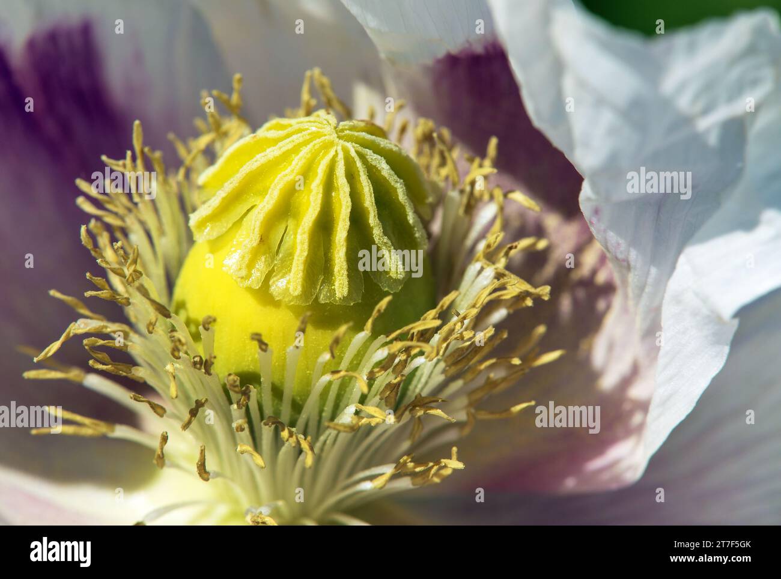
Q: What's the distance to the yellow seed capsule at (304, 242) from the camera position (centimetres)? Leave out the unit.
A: 10.2
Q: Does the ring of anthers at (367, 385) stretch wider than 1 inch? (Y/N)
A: Y
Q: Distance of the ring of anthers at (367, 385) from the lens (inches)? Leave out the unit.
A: 4.2
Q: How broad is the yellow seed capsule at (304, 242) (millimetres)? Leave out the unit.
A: 18
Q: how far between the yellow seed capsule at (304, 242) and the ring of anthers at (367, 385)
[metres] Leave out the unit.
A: 0.012
